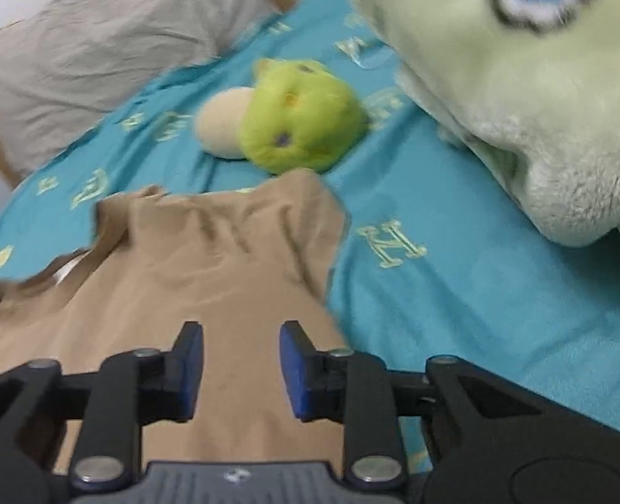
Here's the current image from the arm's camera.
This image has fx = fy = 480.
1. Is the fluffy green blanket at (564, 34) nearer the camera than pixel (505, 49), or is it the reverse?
fluffy green blanket at (564, 34)
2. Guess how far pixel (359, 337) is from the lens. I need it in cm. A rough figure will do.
26
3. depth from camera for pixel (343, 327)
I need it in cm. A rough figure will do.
26
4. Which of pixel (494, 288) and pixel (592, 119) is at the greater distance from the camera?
pixel (494, 288)
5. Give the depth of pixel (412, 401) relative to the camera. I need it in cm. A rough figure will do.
9
